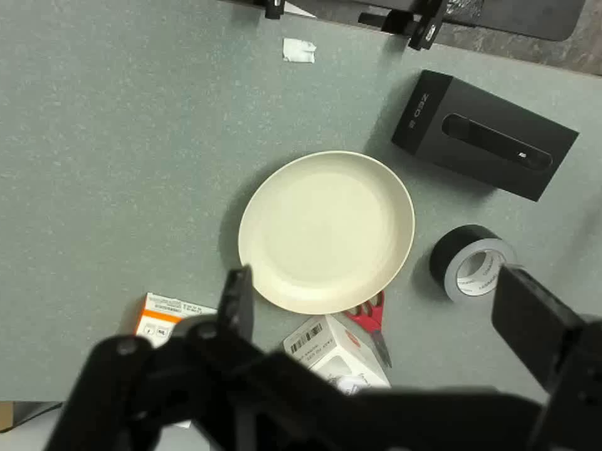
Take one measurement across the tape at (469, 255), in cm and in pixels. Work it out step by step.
Actual span ≈ 11.5 cm
Opposite edges: (448, 295), (490, 231)
Span in the image = √((490 - 448)² + (295 - 231)²) = 77 px
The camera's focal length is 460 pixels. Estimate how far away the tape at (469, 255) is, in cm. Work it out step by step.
Distance = focal length · actual span / span in the image = 460 · 11.5 / 77 = 68.7 cm
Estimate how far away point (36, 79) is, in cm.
53.2
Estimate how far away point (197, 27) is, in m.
0.535
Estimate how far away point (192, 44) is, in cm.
54.3
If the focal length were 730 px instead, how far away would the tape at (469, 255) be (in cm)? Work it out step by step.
Distance = focal length · actual span / span in the image = 730 · 11.5 / 77 = 109.0 cm
